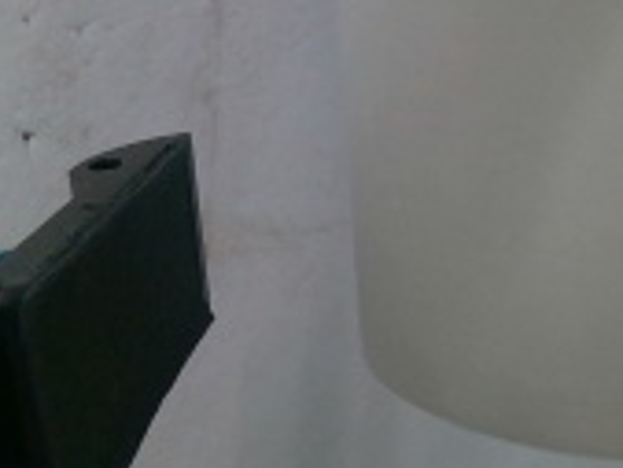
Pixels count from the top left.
pixel (565, 156) or pixel (200, 82) in front = Pixel (565, 156).
more distant of pixel (175, 189) / pixel (245, 42) = Pixel (245, 42).
pixel (584, 1) depth = 5.9 centimeters.
distance from camera to pixel (1, 215) = 18.3 centimeters.
